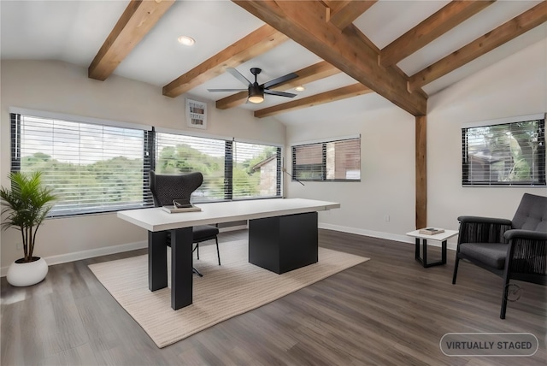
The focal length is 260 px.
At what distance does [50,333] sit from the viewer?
180 cm

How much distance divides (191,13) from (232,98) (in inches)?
86.4

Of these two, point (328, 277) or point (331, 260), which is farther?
point (331, 260)

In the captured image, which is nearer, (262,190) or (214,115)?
(214,115)

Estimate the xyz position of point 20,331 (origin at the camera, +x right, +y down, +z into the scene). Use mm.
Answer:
(-1742, 1023, 1812)

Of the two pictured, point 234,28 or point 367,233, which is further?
point 367,233

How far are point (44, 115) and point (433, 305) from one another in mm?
4570

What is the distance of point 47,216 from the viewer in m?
3.21

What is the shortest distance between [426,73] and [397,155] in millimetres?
1383

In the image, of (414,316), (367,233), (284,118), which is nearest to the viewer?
(414,316)

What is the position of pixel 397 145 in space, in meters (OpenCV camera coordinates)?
(2.09, -0.63, 4.44)

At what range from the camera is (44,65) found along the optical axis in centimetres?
314

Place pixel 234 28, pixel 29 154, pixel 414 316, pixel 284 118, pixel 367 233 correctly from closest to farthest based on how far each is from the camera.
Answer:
pixel 414 316
pixel 234 28
pixel 29 154
pixel 367 233
pixel 284 118

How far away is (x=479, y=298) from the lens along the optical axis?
2.31 m

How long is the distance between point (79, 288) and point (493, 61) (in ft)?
18.0

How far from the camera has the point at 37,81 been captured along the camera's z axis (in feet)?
10.2

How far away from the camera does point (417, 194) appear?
4148 millimetres

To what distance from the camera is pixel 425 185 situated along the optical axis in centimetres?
409

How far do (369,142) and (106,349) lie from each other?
4548 mm

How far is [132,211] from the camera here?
247 cm

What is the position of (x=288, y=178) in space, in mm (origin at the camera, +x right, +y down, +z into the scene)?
(355, -112, 6242)

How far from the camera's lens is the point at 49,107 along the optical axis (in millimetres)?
3191

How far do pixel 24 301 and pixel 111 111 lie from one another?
2.49 m
